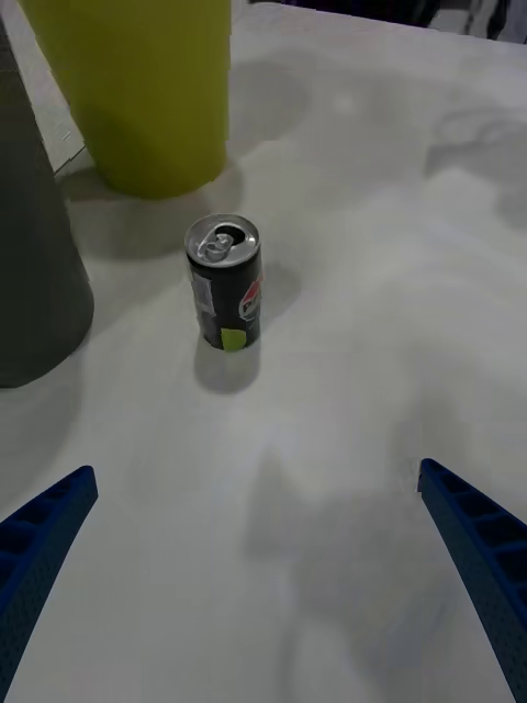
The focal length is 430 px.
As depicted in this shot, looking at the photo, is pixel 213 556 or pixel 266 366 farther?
pixel 266 366

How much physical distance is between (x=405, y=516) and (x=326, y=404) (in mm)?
98

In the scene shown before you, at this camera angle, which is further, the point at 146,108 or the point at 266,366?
the point at 146,108

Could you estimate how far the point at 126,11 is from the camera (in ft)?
1.063

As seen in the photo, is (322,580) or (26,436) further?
(26,436)

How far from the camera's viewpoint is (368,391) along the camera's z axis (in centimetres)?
34.9

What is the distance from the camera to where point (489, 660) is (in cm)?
25.1

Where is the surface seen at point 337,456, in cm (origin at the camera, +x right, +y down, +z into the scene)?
(5.6, 7.6, 31.9)

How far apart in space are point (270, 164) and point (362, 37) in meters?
0.392

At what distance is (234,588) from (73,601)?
0.101 meters

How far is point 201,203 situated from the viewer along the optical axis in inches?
18.84

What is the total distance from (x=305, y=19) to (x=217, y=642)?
3.027 ft

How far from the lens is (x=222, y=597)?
26.8 centimetres

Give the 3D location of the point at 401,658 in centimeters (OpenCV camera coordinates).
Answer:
(8.2, 17.9, 25.1)

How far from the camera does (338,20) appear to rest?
755 millimetres

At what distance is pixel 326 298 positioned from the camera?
0.402 metres

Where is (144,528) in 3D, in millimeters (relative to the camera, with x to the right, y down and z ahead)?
(-80, 118, 290)

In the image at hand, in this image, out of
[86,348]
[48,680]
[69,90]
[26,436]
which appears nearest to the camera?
[48,680]

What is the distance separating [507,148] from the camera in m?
0.538

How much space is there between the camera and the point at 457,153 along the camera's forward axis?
0.532m

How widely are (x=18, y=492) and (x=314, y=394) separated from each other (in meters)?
0.229

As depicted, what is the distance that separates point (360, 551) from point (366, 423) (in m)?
0.093

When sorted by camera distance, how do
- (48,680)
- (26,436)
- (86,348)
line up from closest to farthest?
(48,680), (26,436), (86,348)
